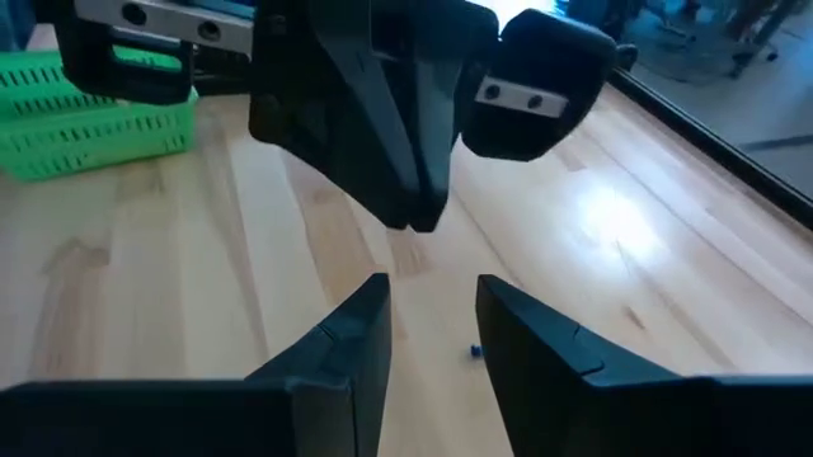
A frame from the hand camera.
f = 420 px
Distance and direction, both horizontal and vertical, from the gripper's aim to the green tray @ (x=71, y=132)? Aiming the tool tip at the green tray without moving forward requires 25.8 cm left and 1.6 cm up.
